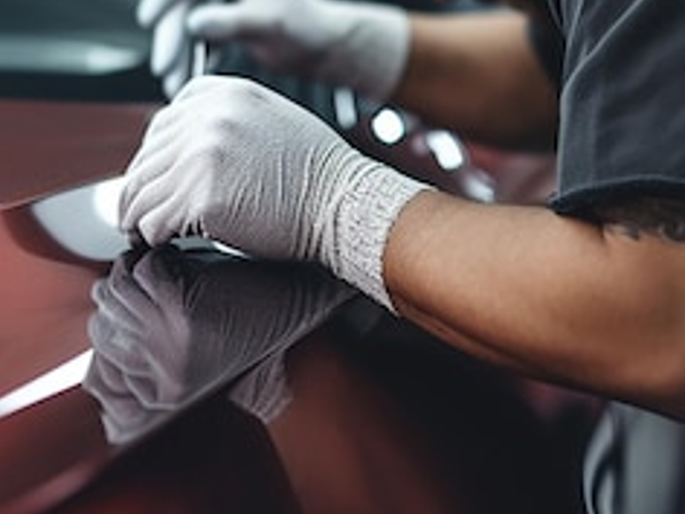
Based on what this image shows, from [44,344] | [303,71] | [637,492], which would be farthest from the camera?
[303,71]

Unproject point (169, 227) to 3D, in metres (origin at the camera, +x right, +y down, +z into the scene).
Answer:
(-0.12, -0.02, 1.11)

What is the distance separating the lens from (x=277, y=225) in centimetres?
115

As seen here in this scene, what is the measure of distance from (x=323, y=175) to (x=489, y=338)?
0.19 m

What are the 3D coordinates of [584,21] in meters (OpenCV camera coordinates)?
(0.15, -0.15, 1.05)

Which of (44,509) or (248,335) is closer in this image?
(44,509)

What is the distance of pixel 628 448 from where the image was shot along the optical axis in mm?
1412

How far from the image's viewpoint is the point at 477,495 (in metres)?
1.04

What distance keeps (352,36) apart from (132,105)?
454 millimetres

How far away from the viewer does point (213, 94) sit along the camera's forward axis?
119cm

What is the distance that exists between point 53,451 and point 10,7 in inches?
35.7

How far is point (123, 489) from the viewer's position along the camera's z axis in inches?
32.4

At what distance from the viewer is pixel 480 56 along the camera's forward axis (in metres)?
1.83

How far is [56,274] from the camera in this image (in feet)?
3.28

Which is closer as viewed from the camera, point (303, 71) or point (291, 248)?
point (291, 248)

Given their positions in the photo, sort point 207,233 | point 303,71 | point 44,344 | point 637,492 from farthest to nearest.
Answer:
point 303,71 > point 637,492 > point 207,233 > point 44,344

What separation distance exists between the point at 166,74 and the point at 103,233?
0.40 meters

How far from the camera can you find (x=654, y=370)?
1.04 m

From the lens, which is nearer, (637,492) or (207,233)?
(207,233)

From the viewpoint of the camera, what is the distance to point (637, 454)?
1439 mm

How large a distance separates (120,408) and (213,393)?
0.22 ft

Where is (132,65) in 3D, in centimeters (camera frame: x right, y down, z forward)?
(-19, -18, 150)

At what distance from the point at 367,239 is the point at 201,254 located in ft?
0.38
